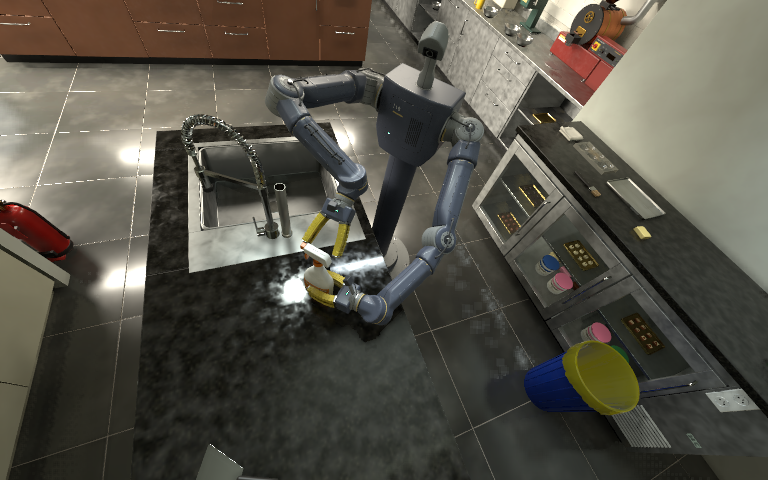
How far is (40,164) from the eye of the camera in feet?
7.25

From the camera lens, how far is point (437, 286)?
7.297 ft

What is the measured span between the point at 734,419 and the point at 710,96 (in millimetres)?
1570

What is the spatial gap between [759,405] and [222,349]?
2023 mm

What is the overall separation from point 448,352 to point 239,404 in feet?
4.70

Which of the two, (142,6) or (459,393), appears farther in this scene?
(142,6)

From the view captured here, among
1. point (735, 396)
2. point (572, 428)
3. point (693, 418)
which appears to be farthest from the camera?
point (572, 428)

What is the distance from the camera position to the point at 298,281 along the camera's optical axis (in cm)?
107.1

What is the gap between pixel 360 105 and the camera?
3403 millimetres

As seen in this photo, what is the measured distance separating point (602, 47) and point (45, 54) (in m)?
5.03

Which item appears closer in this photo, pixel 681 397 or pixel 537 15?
pixel 681 397

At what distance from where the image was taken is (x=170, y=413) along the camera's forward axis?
793 millimetres

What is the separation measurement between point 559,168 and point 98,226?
307.0 centimetres

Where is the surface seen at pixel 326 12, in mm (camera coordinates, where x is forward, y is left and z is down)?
(3220, 635, -2512)

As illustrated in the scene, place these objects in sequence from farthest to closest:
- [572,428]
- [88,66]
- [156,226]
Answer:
[88,66] > [572,428] > [156,226]

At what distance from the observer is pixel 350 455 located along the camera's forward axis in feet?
2.66

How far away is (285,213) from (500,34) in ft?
10.48

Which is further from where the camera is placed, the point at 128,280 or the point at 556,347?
the point at 556,347

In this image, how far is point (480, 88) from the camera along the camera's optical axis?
3412mm

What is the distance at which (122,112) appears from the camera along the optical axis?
8.743 feet

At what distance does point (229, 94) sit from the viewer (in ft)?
10.13

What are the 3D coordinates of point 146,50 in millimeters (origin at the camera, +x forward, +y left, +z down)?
(2987, 2432, -1941)

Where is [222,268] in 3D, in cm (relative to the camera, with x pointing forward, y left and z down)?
(104.7, 58.0, 10.2)
